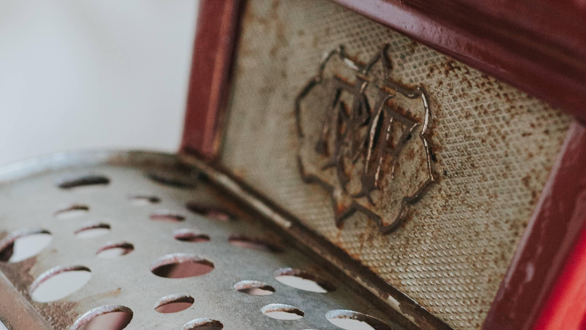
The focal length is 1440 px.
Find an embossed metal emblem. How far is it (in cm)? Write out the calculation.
Pixel: (366, 138)
Opposite edges: (335, 48), (396, 228)
Size in pixels = sqrt((396 - 335)**2 + (228 - 48)**2) = 190 px
Actual size ~ 11.8 cm
Distance = focal length * actual size / size in pixels = 1440 * 11.8 / 190 = 89.4 cm
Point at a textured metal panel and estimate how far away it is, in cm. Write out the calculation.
Pixel: (461, 143)
Opposite edges: (242, 29), (514, 245)
Size in pixels = sqrt((514 - 242)**2 + (245 - 29)**2) = 347 px
Actual size ~ 20.5 cm
Distance = focal length * actual size / size in pixels = 1440 * 20.5 / 347 = 85.1 cm
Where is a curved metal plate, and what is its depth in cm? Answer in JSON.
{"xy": [186, 317], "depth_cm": 82.7}
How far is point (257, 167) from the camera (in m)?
1.021
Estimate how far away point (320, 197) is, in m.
0.952
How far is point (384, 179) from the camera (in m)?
0.883
